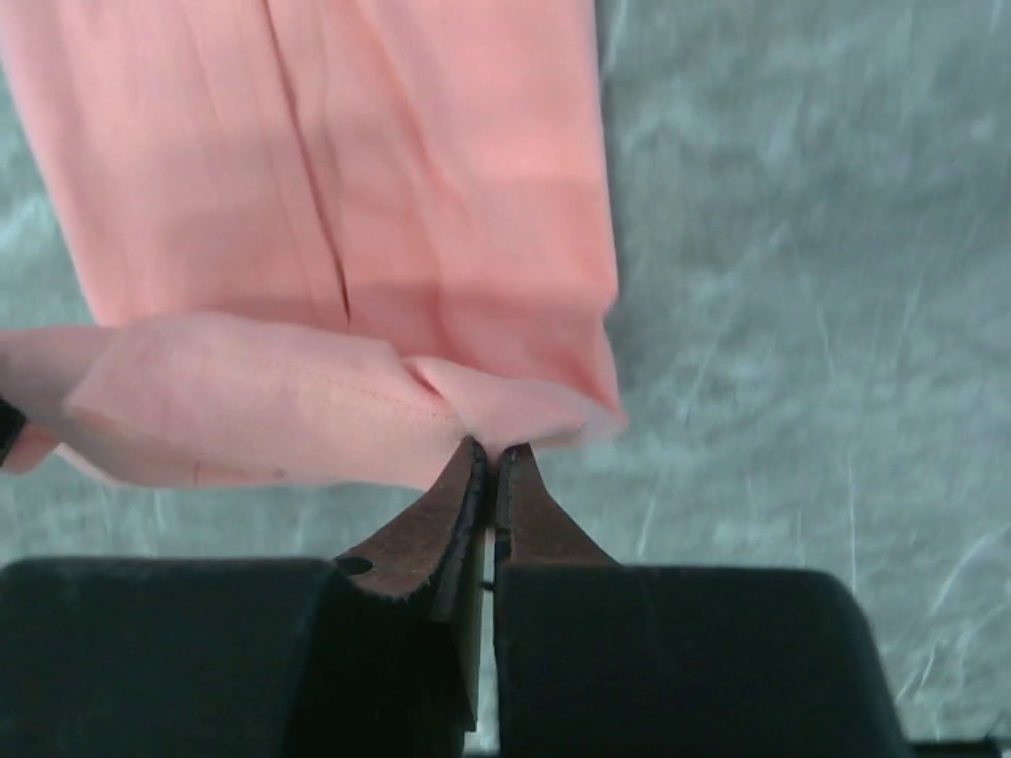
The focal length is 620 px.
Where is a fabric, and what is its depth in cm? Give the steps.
Pixel: (332, 206)
Edges: (68, 243), (612, 243)
Size in pixels = 612 − 68 = 544 px
True size ≈ 22.1 cm
Distance from the camera = focal length × true size / size in pixels = 620 × 22.1 / 544 = 25.2 cm
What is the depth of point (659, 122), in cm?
22.8
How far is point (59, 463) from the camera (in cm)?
29.7
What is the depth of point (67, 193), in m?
0.247
